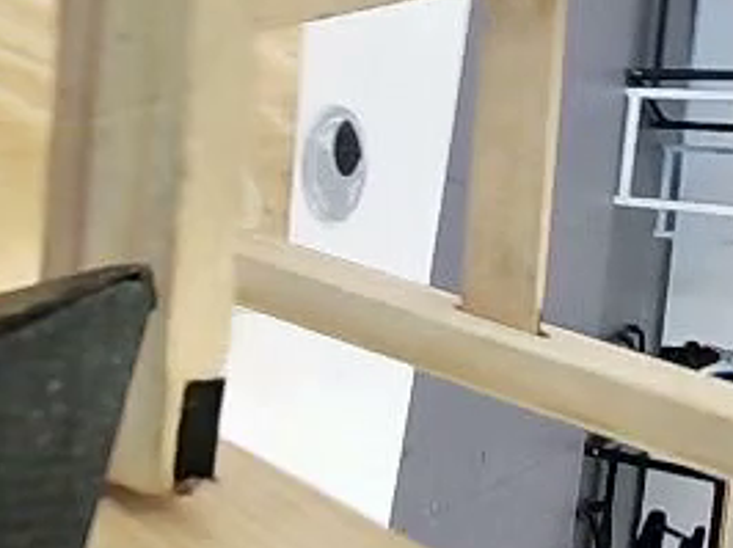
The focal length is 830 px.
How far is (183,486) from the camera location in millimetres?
119

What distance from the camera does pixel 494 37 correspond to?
0.199 meters

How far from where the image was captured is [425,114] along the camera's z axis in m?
0.437

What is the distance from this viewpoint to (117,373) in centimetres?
9.4

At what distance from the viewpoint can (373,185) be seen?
1.327ft

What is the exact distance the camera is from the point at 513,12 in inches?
7.68

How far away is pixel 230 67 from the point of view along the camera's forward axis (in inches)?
4.33

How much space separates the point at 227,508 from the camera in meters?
0.121

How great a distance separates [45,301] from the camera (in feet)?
0.274
